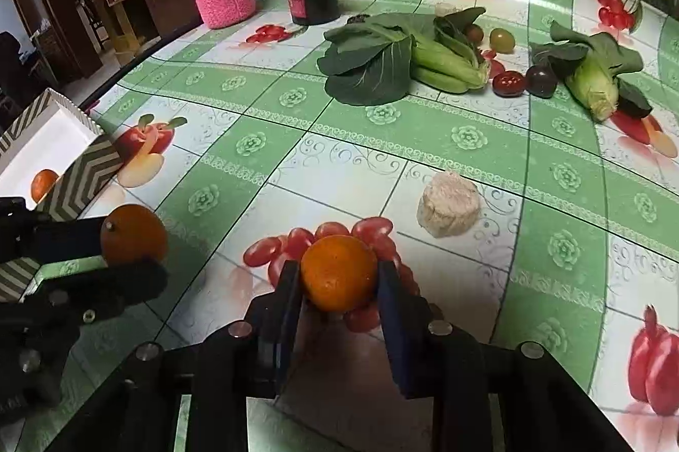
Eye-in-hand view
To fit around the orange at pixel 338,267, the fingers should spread 2.8 cm.
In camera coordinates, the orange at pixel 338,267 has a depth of 11.0 cm.
